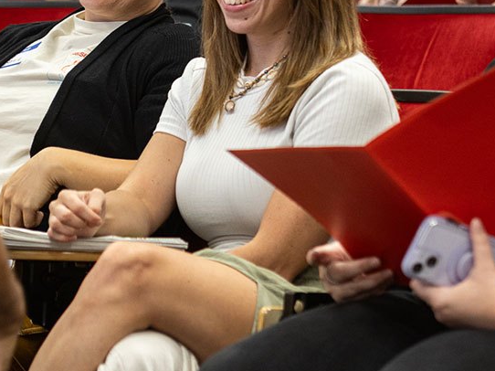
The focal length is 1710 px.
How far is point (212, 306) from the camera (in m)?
2.314
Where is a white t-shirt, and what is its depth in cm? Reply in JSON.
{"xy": [308, 124], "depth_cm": 246.3}
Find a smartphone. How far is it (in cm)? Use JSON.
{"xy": [456, 254], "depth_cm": 198.8}
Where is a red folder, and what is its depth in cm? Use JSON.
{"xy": [478, 168], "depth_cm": 191.9}
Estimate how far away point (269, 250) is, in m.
2.410
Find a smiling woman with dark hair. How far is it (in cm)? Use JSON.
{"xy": [88, 53], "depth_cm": 301.8}
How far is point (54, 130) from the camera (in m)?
2.886
